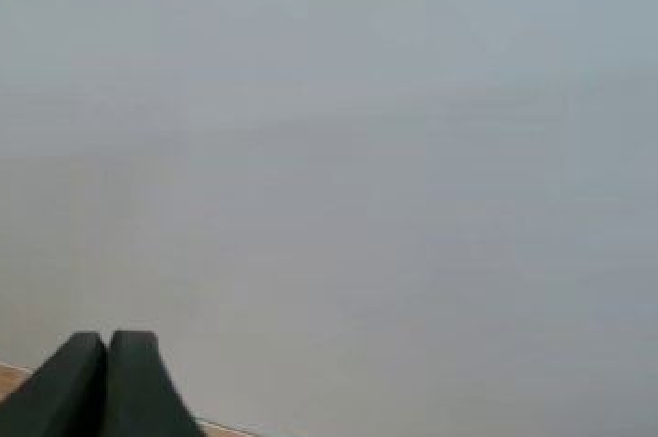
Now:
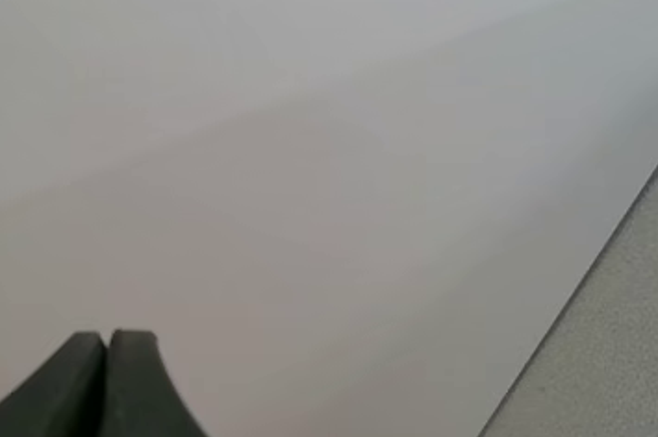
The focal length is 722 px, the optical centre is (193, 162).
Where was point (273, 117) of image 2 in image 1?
out of view
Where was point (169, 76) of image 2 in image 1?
out of view
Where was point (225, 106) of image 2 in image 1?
out of view
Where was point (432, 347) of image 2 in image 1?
out of view
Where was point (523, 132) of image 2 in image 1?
out of view
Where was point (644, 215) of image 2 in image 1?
out of view
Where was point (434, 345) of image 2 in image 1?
out of view
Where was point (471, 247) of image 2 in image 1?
out of view
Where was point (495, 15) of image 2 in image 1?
out of view
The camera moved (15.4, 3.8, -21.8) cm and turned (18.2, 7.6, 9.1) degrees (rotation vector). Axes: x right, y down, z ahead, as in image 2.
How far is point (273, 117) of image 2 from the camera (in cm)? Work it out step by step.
Match in image 1: out of view, so can't triangulate
Depth by eye ~ 47.6 cm
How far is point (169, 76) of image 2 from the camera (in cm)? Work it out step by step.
Match in image 1: out of view, so can't triangulate
Depth by eye ~ 45.7 cm
